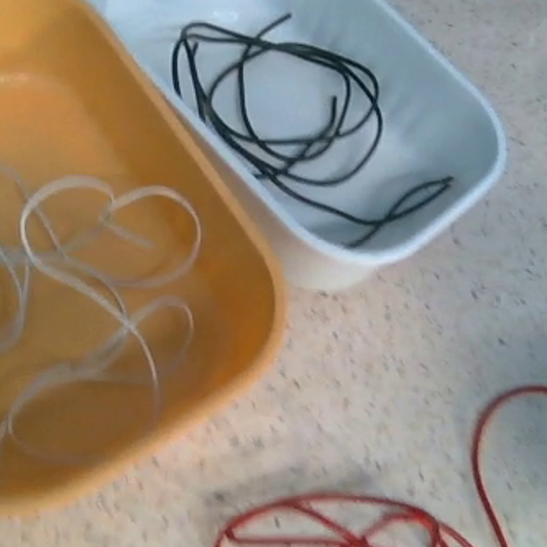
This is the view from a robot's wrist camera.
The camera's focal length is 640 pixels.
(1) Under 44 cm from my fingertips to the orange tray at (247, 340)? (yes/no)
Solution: yes
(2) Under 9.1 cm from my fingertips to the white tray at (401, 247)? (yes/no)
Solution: no
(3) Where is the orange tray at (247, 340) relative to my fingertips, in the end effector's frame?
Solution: left by 1.5 cm; down by 9.0 cm; forward by 17.6 cm
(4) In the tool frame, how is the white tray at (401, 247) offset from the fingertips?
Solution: right by 5.7 cm; down by 5.9 cm; forward by 21.0 cm
